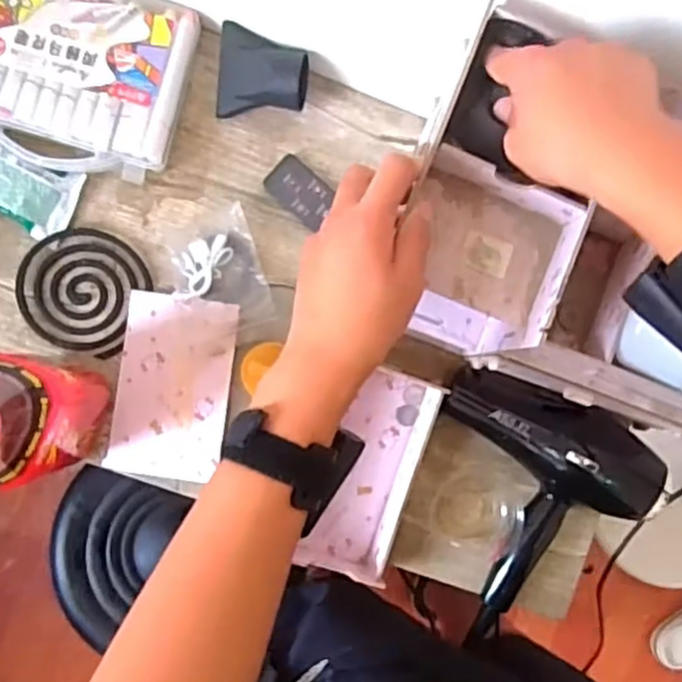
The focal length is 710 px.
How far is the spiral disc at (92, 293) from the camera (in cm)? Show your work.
Opposite edges: (17, 269), (126, 327)
Actual span ≈ 10.9 cm
Span in the image = √((126 − 17)² + (327 − 269)²) = 123 px
Depth = focal length × actual span / span in the image = 710 × 10.9 / 123 = 62.9 cm
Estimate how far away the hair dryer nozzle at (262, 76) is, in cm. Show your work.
Opposite edges: (226, 20), (226, 119)
Actual span ≈ 8.7 cm
Span in the image = 119 − 20 = 99 px
Depth = focal length × actual span / span in the image = 710 × 8.7 / 99 = 62.4 cm
